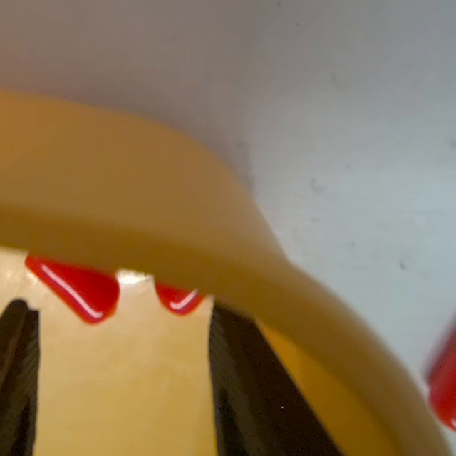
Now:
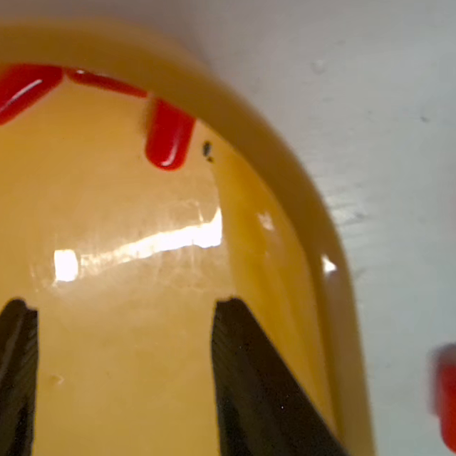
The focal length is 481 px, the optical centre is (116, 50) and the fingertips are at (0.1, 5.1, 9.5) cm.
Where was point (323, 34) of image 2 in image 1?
[334, 151]
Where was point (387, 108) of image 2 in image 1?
[374, 246]
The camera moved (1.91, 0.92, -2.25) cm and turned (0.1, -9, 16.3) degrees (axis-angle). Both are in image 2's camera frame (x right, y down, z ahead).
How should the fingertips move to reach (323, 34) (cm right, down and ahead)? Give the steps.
In image 1: (334, 151)
Lens distortion: small
Corrected for the turn = (334, 151) rotated by (-0.1, 9, -16.3) degrees = (455, 79)
Shift in x = 455 − 323 = 132 px
Pixels from centre = 455 − 116 = 339 px
Depth = (focal length × move right − pixels from centre × move ahead) / shift = (481 × 1.91 − 339 × (-2.25)) / 132 = (918.71 − (-762.75)) / 132 = 1681.46 / 132 = 12.7 cm
Right of the camera = (x − centre x) × depth / focal length = (323 − 116) × 12.7 / 481 = 5.5 cm
Down from the camera = (y − centre y) × depth / focal length = (34 − 50) × 12.7 / 481 = -0.4 cm
Offset = (right, down, depth) − fingertips = (5.5, -0.4, 12.7) − (0.1, 5.1, 9.5) = (5.4, -5.5, 3.2) cm
Between the fingers? no
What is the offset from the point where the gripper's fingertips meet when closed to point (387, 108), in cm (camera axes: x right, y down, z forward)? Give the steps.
In image 1: (374, 246)
Lens distortion: small
Corrected for the turn = (374, 246) rotated by (-0.1, 9, -16.3) degrees = (533, 169)
Shift in x = 533 − 387 = 146 px
Pixels from centre = 533 − 116 = 417 px
Depth = (focal length × move right − pixels from centre × move ahead) / shift = (481 × 1.91 − 417 × (-2.25)) / 146 = (918.71 − (-938.25)) / 146 = 1856.96 / 146 = 12.7 cm
Right of the camera = (x − centre x) × depth / focal length = (387 − 116) × 12.7 / 481 = 7.2 cm
Down from the camera = (y − centre y) × depth / focal length = (108 − 50) × 12.7 / 481 = 1.5 cm
Offset = (right, down, depth) − fingertips = (7.2, 1.5, 12.7) − (0.1, 5.1, 9.5) = (7.1, -3.6, 3.2) cm
Between the fingers? no
